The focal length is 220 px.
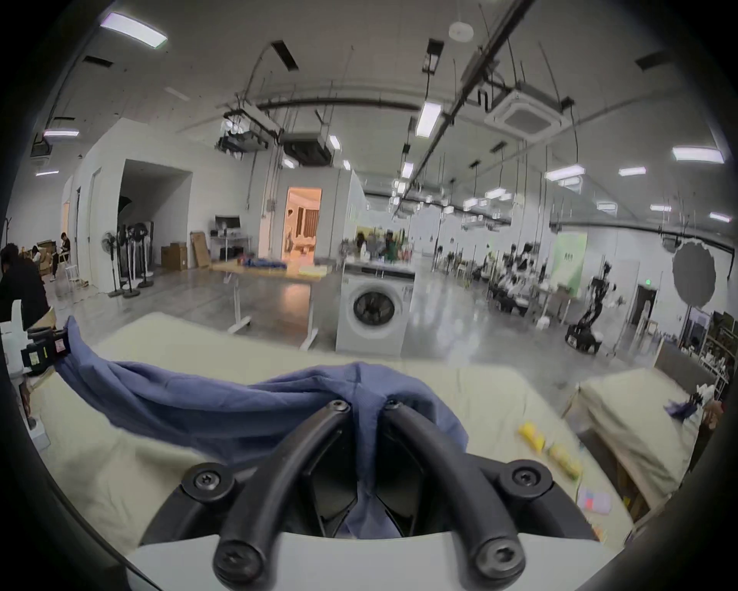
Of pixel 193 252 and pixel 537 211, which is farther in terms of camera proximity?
pixel 537 211

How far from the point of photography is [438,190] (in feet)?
24.121

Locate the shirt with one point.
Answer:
[222,404]

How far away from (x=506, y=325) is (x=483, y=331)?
2.357ft

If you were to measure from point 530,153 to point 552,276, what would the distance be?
413.0 centimetres

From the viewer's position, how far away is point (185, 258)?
12.394 feet

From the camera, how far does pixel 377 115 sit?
5.479 m

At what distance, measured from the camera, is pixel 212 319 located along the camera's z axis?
2135mm

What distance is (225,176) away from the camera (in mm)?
4428

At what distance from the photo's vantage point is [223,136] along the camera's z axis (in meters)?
3.873

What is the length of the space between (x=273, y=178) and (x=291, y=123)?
1.881 meters

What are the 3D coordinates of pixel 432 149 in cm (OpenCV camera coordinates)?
(161.6, -377.1, 467.6)

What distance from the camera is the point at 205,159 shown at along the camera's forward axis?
3.557m

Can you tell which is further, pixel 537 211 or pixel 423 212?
pixel 423 212

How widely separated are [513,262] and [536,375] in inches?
145.70

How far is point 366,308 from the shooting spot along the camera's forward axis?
1.903 metres

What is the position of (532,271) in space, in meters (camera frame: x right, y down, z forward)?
(3.520, -0.529, 3.846)

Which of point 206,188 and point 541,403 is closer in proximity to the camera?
point 541,403
